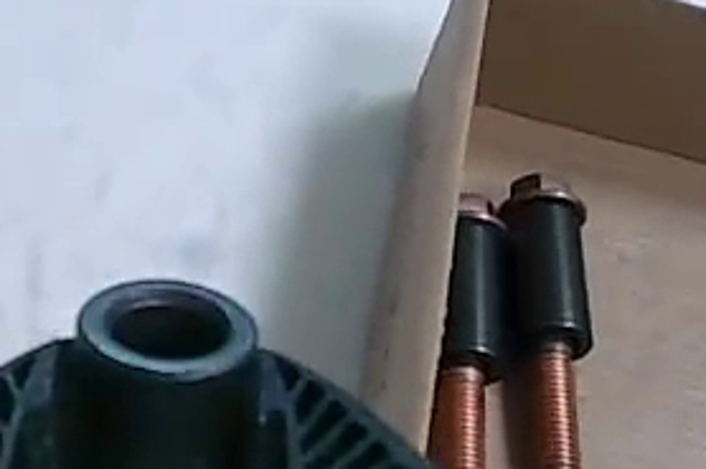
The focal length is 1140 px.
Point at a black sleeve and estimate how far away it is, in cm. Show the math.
Location: (163, 449)
Opposite edges: (62, 458), (252, 458)
Apparent span = 252 - 62 = 190 px
Real span ≈ 2.1 cm
Distance = focal length * real span / apparent span = 1140 * 2.1 / 190 = 12.6 cm
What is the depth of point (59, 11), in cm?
31.9
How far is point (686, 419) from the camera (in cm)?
26.1
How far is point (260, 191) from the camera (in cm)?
28.9
